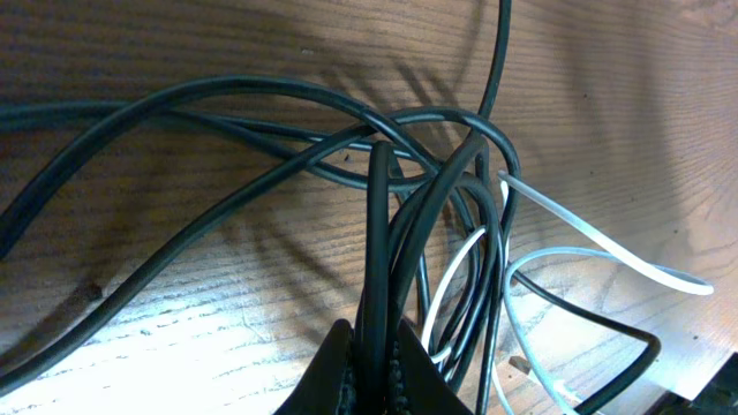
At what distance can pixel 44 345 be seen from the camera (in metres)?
0.09

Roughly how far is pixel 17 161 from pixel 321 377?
85 millimetres

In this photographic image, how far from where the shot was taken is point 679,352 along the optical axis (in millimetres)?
432

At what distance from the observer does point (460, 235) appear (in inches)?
6.93

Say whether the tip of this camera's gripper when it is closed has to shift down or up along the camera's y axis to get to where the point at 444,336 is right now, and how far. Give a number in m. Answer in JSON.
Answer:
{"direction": "down", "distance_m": 0.025}

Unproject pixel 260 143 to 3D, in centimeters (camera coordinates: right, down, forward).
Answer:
(-3.4, -2.0, 11.3)

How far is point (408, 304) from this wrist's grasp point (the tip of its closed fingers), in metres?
0.07

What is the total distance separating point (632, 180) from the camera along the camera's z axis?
0.905ft

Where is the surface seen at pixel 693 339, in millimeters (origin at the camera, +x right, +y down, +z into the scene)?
(400, 163, 461)

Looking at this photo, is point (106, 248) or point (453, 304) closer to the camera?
point (106, 248)

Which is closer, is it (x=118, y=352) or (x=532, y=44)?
(x=118, y=352)

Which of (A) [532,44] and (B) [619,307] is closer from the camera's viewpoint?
(A) [532,44]

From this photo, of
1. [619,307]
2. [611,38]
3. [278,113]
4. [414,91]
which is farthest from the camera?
[619,307]

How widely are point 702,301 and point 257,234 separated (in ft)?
1.85

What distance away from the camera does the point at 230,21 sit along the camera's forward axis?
0.11 meters

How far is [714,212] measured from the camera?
413 millimetres

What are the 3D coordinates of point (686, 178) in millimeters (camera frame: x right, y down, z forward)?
(292, -28, 344)

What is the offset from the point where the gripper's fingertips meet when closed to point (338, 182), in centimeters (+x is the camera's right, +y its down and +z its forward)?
(-1.1, -4.3, 3.6)

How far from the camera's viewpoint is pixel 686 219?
14.36 inches

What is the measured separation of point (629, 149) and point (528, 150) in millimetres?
123

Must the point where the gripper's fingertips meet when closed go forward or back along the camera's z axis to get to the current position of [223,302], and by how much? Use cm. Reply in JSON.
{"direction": "forward", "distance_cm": 2.3}

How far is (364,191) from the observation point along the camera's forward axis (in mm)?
141

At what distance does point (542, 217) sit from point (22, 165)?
0.22 metres

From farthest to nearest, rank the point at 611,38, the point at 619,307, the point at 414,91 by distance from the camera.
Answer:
1. the point at 619,307
2. the point at 611,38
3. the point at 414,91

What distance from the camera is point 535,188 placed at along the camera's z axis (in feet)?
0.67

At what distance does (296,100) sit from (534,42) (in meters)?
0.13

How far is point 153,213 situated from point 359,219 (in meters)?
0.07
